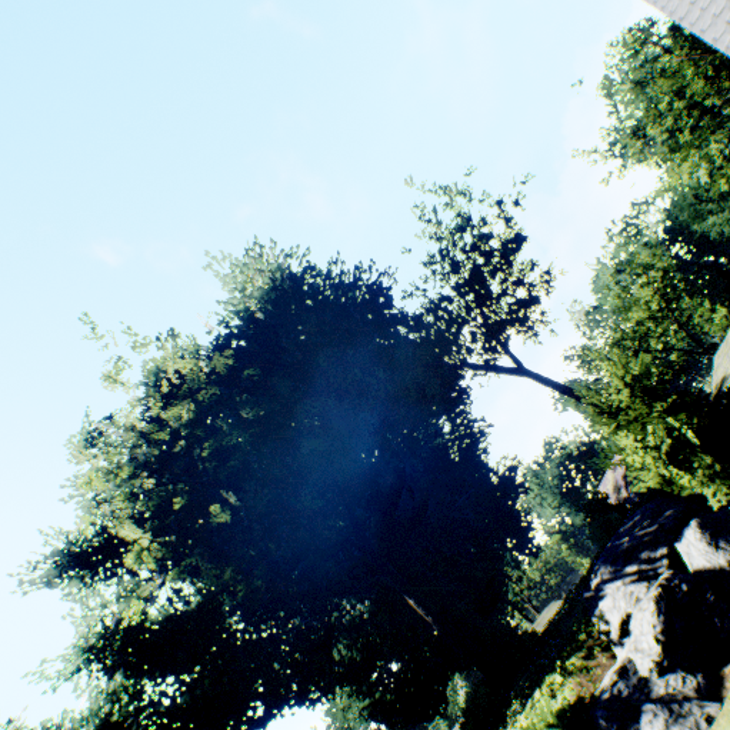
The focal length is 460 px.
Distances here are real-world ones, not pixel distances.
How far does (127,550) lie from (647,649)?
29.1 meters

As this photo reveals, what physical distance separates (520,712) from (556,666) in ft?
6.69

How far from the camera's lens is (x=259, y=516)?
26371mm

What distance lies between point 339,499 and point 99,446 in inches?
730

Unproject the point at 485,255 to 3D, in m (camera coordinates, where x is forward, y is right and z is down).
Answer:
(23.84, 6.25, -5.63)

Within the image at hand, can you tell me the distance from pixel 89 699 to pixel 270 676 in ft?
40.8

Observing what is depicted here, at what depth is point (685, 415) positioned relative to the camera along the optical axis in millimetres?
7921

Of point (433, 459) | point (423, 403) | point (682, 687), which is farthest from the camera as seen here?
point (433, 459)

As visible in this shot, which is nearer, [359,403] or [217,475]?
[217,475]

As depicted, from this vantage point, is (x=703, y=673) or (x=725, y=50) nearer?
(x=725, y=50)

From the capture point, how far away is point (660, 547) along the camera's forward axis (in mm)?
11119

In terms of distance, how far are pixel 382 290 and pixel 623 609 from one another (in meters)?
17.3

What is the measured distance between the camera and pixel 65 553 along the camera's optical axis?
2693cm

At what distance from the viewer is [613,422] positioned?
9.08m

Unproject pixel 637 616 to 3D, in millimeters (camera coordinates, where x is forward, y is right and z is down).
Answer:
(10104, 6443, 5951)

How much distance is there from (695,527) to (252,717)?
21.8 m

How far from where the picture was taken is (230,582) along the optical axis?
23335 mm

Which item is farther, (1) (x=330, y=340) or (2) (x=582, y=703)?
(1) (x=330, y=340)

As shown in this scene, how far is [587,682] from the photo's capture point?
1046 centimetres

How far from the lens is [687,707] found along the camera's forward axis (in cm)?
786

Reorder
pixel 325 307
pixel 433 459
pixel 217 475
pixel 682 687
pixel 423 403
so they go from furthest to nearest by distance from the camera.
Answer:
pixel 433 459
pixel 423 403
pixel 325 307
pixel 217 475
pixel 682 687

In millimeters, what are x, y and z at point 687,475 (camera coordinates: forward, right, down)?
(7742, 5754, 1971)

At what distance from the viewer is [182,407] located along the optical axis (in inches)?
850
